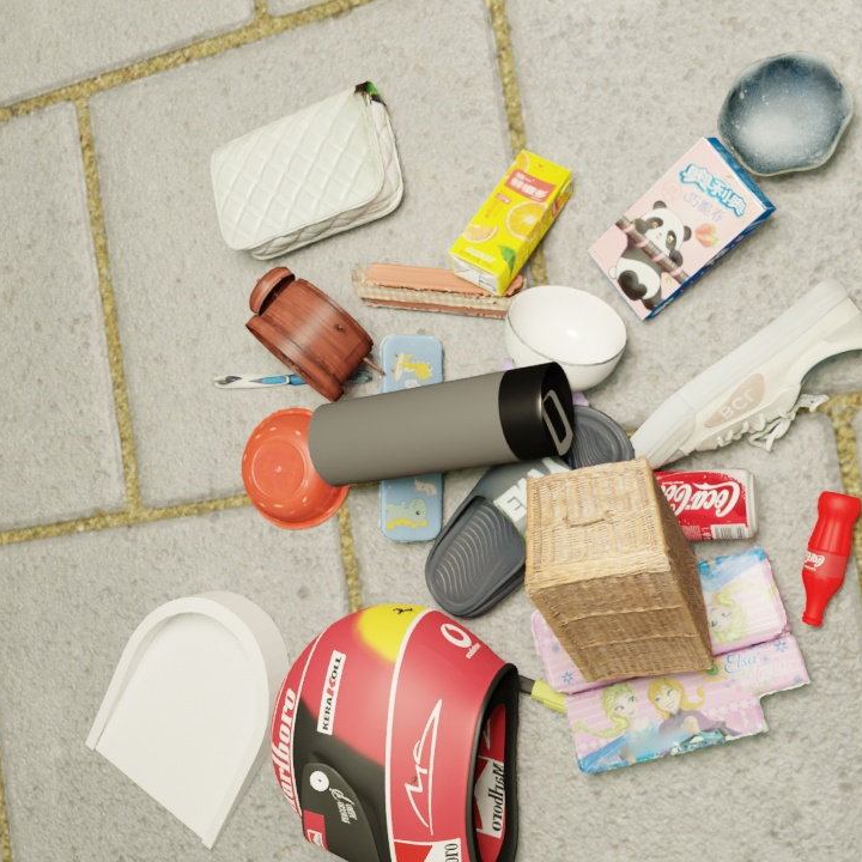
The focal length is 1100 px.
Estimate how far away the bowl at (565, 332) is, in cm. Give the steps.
Edges: (504, 338), (627, 338)
Physical span ≈ 11.6 cm
Span in pixels = 627 - 504 = 123 px
Distance from the camera = focal length · physical span / span in pixels = 1100 · 11.6 / 123 = 103.7 cm
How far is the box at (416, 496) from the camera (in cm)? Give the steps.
Edges: (412, 335), (411, 542)
Physical span ≈ 20.7 cm
Span in pixels = √((412 - 411)² + (542 - 335)²) = 207 px
Distance from the camera = focal length · physical span / span in pixels = 1100 · 20.7 / 207 = 110.0 cm
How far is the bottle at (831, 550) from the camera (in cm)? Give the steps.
Edges: (842, 493), (811, 625)
Physical span ≈ 12.0 cm
Span in pixels = √((842 - 811)² + (625 - 493)²) = 136 px
Distance from the camera = focal length · physical span / span in pixels = 1100 · 12.0 / 136 = 97.1 cm
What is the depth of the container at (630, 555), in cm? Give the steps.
Edges: (619, 462), (619, 679)
Physical span ≈ 18.3 cm
Span in pixels = 679 - 462 = 217 px
Distance from the camera = focal length · physical span / span in pixels = 1100 · 18.3 / 217 = 92.8 cm
